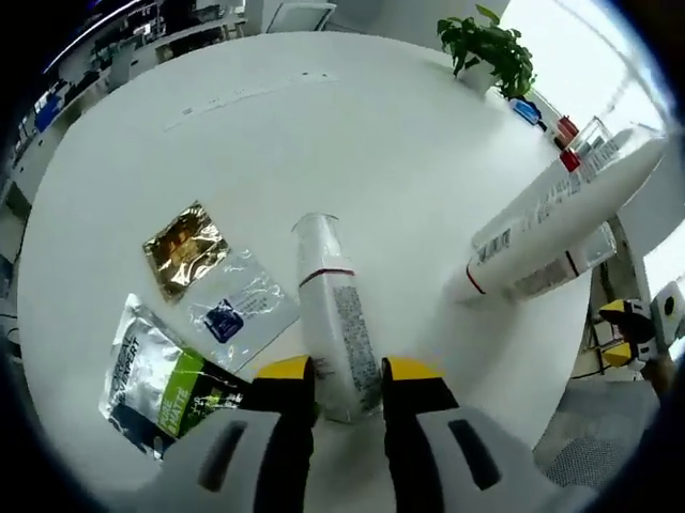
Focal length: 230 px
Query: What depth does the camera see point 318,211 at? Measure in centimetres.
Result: Approximately 17.4 cm.
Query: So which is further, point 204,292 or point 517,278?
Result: Point 204,292.
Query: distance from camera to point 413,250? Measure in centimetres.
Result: Approximately 17.7 cm.
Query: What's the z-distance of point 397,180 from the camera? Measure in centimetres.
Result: Approximately 20.8 cm.
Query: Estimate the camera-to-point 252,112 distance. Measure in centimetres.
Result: Approximately 21.8 cm.
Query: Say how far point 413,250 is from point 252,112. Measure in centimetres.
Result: Approximately 24.5 cm.
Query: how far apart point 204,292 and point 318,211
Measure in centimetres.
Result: Approximately 10.4 cm.
